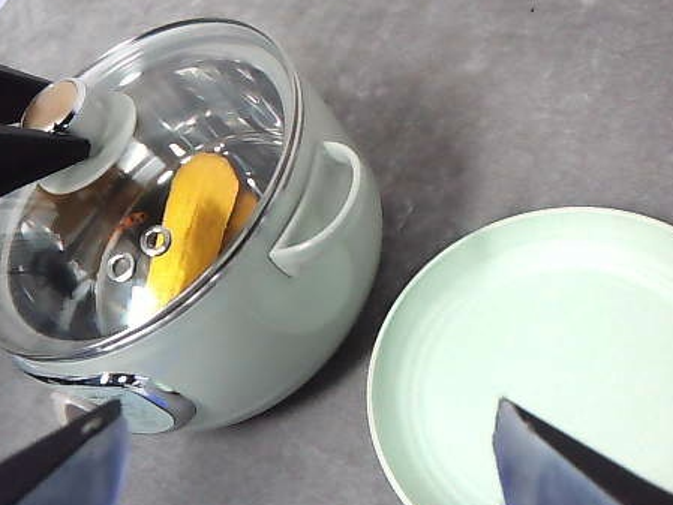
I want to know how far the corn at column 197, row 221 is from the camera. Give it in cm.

43.2

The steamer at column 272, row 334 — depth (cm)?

37.1

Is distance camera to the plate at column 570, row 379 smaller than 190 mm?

no

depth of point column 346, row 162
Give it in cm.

36.6

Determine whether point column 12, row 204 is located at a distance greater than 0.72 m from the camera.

no

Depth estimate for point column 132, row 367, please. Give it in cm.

35.2

